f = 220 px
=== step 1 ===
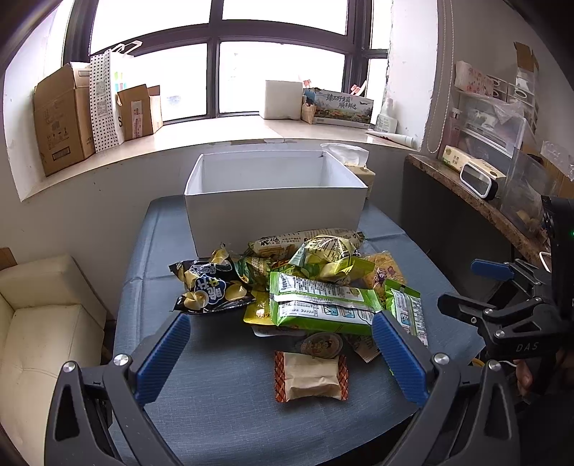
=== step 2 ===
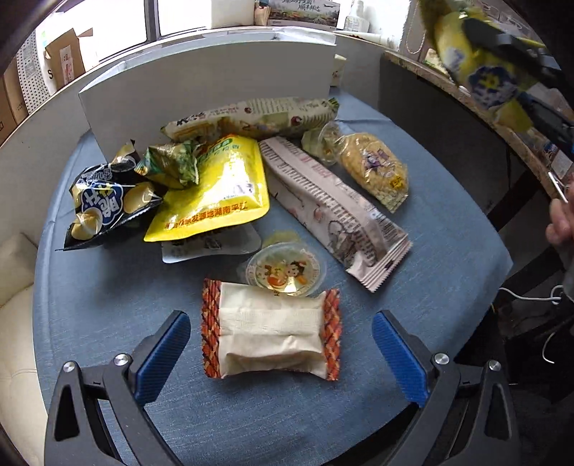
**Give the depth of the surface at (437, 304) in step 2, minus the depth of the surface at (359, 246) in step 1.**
-190 mm

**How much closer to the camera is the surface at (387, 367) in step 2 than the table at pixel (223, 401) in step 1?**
68 mm

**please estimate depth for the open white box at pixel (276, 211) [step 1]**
328 mm

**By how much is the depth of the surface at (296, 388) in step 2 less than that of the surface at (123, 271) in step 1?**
499 mm

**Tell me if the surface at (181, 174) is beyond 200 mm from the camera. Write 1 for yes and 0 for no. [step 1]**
1

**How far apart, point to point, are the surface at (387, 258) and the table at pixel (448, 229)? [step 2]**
109 mm

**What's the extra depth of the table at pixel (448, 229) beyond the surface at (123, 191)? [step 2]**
56 mm

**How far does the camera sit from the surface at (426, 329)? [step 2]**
136 mm

